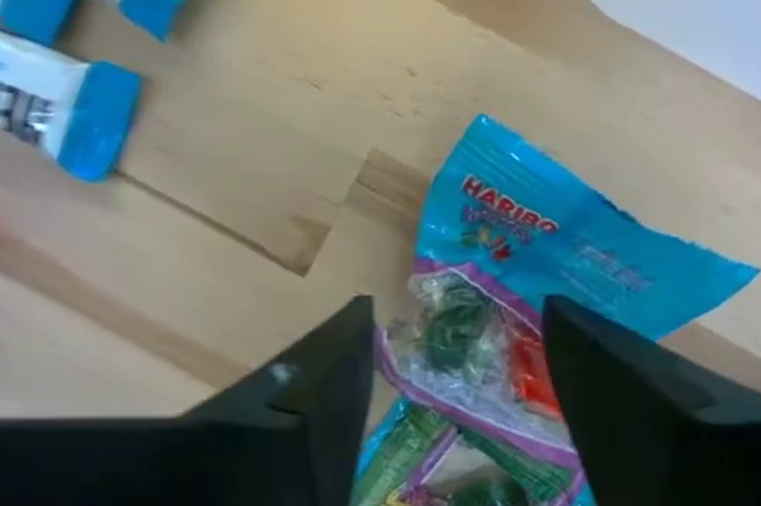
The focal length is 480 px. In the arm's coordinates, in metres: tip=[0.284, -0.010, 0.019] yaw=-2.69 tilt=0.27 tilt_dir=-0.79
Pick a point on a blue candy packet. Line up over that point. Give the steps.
Blue candy packet: at (527, 237)
Where the gripper would land: (470, 309)
Error right in the picture ~ 0.012 m
Error up in the picture ~ 0.018 m
Picture right, in the arm's axes = (cos(yaw), sin(yaw)) = (cos(-2.69), sin(-2.69)) = (-0.900, -0.436)
Picture up, in the arm's axes = (-sin(yaw), cos(yaw)) = (0.436, -0.900)
Move = error right * picture right + error up * picture up = 0.012 * (-0.900, -0.436) + 0.018 * (0.436, -0.900) = (-0.003, -0.021) m
Goal = tip + move = (0.284, -0.010) + (-0.003, -0.021) = (0.281, -0.031) m
Distance to move = sqrt((-0.003)**2 + (-0.021)**2) = 0.021 m
Lined up already (within 0.02 m)? 0.021 >= 0.02, so no
